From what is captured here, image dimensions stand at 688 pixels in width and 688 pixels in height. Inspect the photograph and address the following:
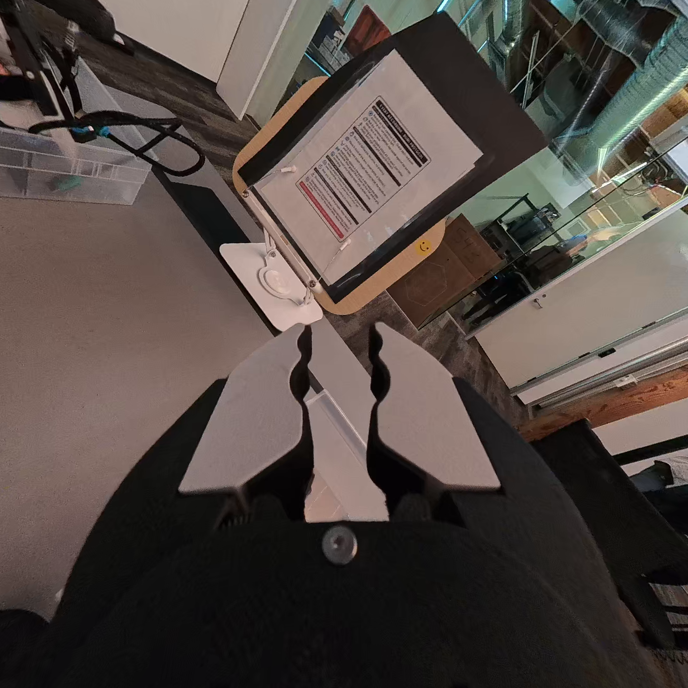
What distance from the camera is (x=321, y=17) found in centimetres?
261.5

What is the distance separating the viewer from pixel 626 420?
351.5 cm

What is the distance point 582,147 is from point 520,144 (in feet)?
20.726

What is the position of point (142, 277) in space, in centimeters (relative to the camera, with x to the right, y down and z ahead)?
(-30.3, -10.0, 43.3)

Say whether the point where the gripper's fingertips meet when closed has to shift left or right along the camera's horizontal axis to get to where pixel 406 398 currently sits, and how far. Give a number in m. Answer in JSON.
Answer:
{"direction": "right", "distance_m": 0.020}

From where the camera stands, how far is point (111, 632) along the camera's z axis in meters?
0.041

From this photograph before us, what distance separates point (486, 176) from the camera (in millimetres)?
436

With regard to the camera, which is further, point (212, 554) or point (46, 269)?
point (46, 269)

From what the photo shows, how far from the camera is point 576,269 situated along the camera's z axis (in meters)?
3.132

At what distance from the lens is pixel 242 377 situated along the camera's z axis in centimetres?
9.5

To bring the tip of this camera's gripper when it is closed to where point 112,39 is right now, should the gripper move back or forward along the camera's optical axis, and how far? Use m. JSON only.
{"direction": "forward", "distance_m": 0.198}

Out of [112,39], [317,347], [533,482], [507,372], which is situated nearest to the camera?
[533,482]

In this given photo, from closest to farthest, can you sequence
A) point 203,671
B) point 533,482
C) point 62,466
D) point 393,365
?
point 203,671 < point 533,482 < point 393,365 < point 62,466

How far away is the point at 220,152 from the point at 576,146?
5.723 meters

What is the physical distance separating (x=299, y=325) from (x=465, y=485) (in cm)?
8.5

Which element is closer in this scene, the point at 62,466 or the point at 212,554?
the point at 212,554

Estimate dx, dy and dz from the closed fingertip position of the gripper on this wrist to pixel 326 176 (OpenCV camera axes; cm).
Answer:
(-2.7, -26.3, 32.1)

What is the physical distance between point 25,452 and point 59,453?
0.023 m

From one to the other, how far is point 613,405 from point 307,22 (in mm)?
4209

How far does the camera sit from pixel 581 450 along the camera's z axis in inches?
27.50

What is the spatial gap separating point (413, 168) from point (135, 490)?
493mm

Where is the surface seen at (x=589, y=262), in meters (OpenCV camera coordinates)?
(2.600, -0.864, 3.060)

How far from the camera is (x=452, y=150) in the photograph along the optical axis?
413 mm

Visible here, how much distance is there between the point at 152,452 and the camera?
0.071m

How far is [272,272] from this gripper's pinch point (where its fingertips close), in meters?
0.532

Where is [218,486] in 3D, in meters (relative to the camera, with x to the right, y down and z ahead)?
(-0.028, 0.031, 0.063)
